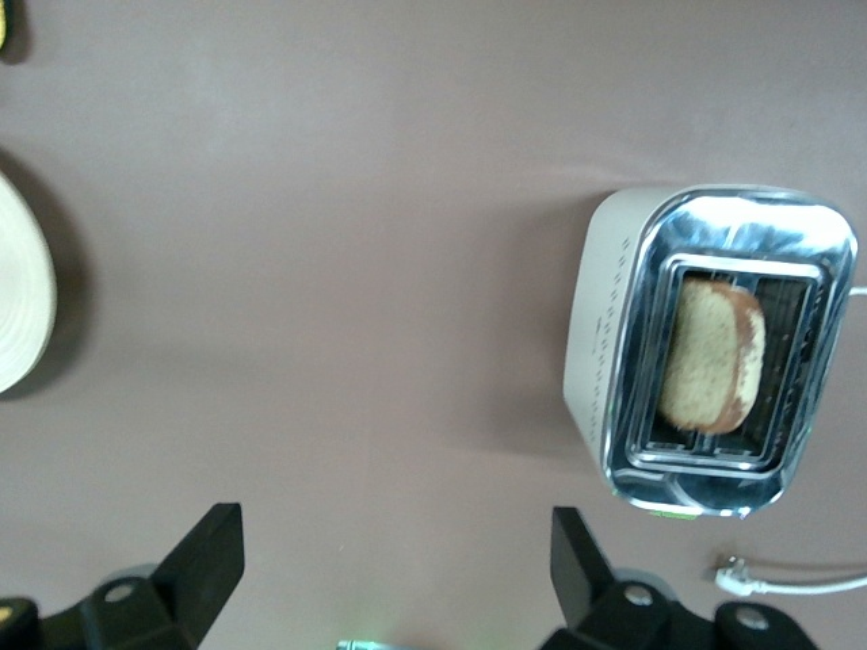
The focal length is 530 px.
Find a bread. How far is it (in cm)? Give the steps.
Location: (711, 355)
Endpoints: (700, 433), (730, 286)
Size in the image = √((730 - 700)² + (433 - 286)²) = 150 px
True size ≈ 10.4 cm
Depth = focal length × true size / size in the image = 530 × 10.4 / 150 = 36.7 cm
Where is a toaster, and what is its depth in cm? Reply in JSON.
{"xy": [596, 325], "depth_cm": 43.8}
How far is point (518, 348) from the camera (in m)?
0.566
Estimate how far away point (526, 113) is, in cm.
50.5
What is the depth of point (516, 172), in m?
0.520
